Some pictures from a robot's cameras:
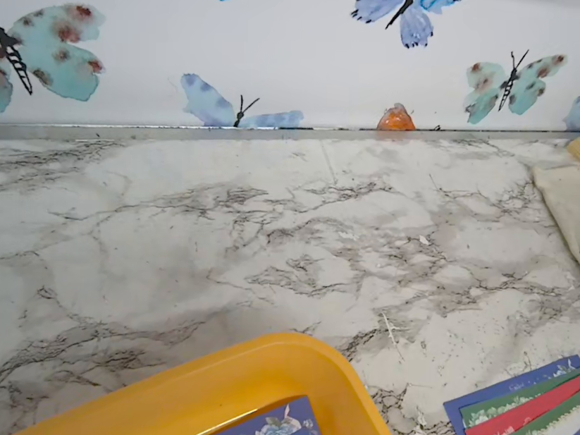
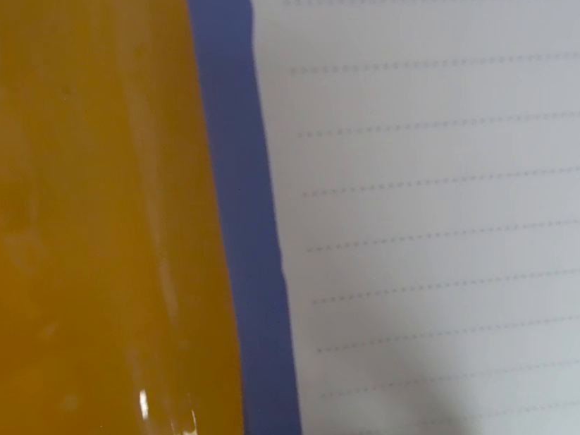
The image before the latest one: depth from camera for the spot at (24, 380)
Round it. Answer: roughly 14 in
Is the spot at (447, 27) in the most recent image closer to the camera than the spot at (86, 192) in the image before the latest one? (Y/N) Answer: Y
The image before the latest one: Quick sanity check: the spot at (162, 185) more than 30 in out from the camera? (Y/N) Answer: N
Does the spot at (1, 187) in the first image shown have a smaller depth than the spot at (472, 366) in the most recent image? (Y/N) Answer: N
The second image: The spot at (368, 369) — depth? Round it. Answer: roughly 4 in
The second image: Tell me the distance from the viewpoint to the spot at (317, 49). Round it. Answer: roughly 3 in
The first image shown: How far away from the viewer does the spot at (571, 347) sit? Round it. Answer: roughly 17 in
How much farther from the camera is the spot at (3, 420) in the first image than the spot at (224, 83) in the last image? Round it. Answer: 10 in
